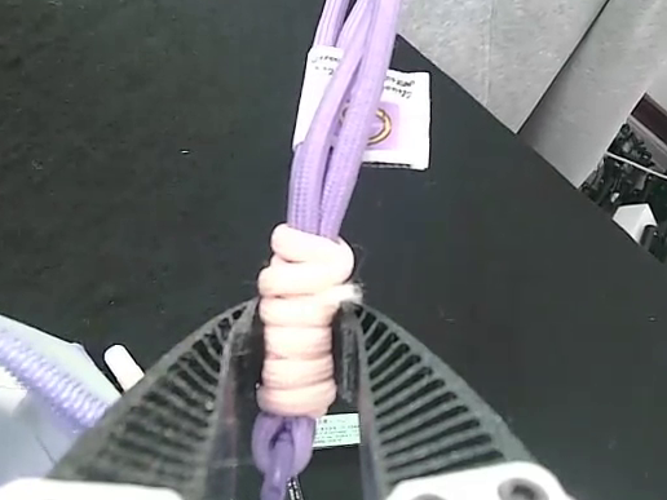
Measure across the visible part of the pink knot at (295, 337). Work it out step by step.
Real size ≈ 3.8 cm
Edges: (276, 412), (322, 238)
Size in pixels = √((322 - 276)² + (412 - 238)²) = 180 px
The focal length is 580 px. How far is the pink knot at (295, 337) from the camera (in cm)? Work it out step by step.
Distance = focal length · real size / size in pixels = 580 · 3.8 / 180 = 12.2 cm
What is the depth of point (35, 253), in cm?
31.4
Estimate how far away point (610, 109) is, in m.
0.544
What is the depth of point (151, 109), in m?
0.371
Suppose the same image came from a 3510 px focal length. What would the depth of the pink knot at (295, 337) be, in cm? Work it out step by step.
Distance = focal length · real size / size in pixels = 3510 · 3.8 / 180 = 74.1 cm
